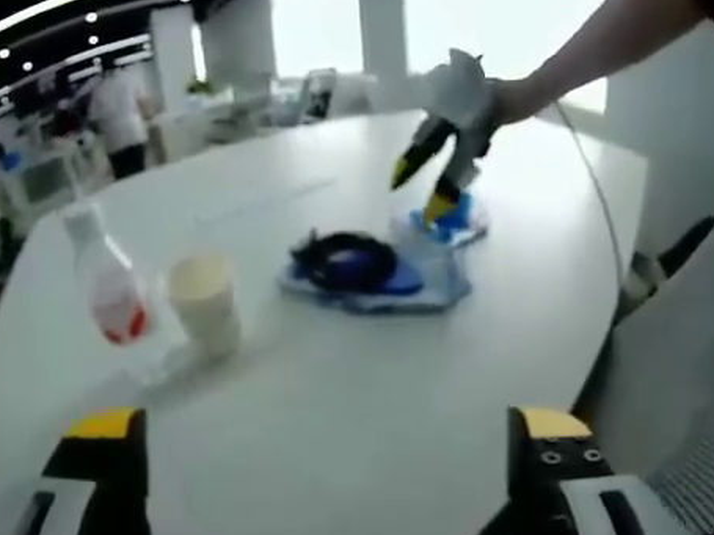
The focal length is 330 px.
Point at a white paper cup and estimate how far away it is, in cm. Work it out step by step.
Location: (200, 281)
Edges: (196, 255), (211, 356)
Span in the image = sqrt((211 - 196)^2 + (356 - 255)^2) = 102 px
True span: about 9.7 cm
Distance = focal length * true span / span in the image = 330 * 9.7 / 102 = 31.4 cm
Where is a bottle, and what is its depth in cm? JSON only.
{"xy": [109, 276], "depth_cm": 21.4}
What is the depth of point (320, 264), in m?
0.389
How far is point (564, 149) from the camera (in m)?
0.928
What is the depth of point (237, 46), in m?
4.310
